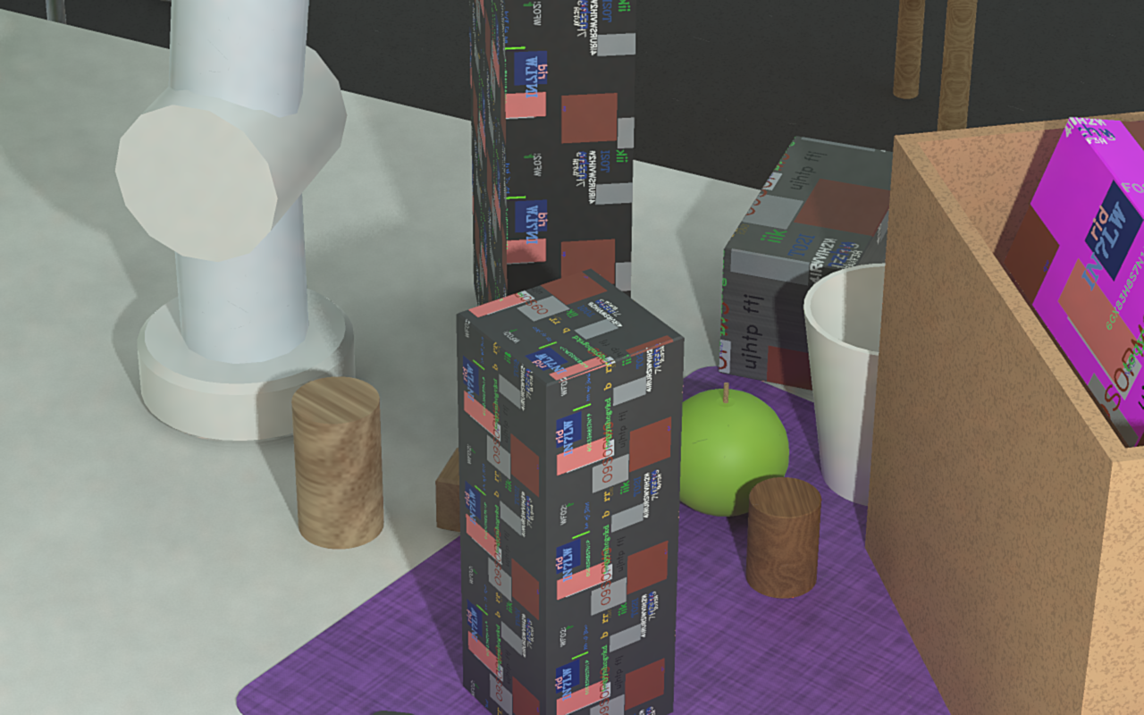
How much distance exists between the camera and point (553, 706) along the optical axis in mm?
1223

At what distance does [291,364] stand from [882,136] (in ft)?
5.892

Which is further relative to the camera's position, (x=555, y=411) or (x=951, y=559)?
(x=951, y=559)

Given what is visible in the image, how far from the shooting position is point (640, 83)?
10.727ft

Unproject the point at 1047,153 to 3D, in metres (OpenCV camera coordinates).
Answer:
(0.209, -0.090, 1.272)

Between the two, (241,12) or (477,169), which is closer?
(241,12)

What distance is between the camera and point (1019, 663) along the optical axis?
3.842 feet

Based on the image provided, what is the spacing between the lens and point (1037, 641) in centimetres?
114.6

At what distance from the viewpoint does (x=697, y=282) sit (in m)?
1.589

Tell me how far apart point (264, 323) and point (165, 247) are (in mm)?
199

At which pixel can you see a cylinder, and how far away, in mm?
(338, 462), 1349 mm

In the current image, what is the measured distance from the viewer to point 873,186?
1.524 meters

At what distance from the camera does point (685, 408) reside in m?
1.381

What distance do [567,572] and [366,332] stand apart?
0.382 metres

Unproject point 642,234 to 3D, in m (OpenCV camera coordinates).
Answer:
(0.040, -0.069, 1.635)

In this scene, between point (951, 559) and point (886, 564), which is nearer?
point (951, 559)

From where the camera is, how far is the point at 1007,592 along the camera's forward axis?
1.176m

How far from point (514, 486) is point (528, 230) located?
0.201m
